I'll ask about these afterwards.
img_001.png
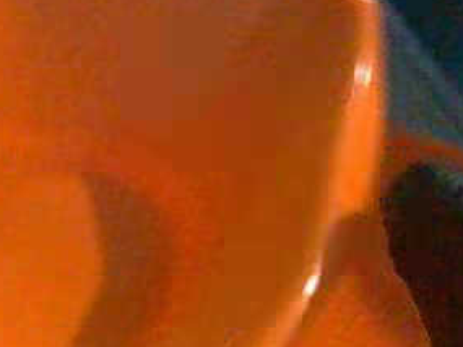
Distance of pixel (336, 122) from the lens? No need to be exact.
5 inches.
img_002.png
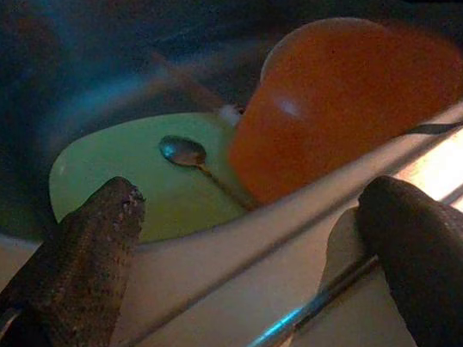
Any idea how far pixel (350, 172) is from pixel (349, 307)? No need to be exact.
2 inches.
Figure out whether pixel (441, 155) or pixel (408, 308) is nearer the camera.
Pixel (408, 308).
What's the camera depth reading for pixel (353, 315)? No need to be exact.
3 inches.
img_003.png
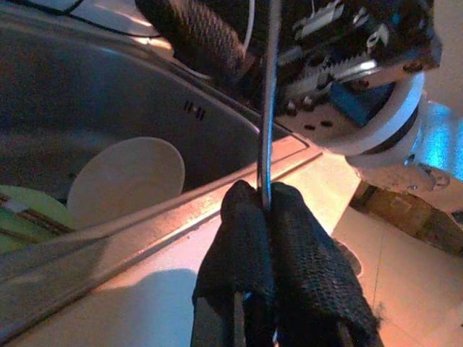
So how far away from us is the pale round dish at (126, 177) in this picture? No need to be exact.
17 inches.
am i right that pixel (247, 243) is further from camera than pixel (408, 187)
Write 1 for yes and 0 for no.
0
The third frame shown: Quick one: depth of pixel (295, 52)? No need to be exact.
6 inches.
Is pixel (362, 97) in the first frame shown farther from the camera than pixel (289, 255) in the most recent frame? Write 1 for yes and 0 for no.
1
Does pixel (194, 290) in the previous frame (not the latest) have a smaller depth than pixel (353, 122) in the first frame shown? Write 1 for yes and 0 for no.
1
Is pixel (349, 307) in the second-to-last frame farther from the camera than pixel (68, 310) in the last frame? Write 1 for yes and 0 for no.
0
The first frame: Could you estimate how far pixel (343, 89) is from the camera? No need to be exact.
5 inches.
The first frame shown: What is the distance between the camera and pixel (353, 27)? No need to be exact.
5 inches.
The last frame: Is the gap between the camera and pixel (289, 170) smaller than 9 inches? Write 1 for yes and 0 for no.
0
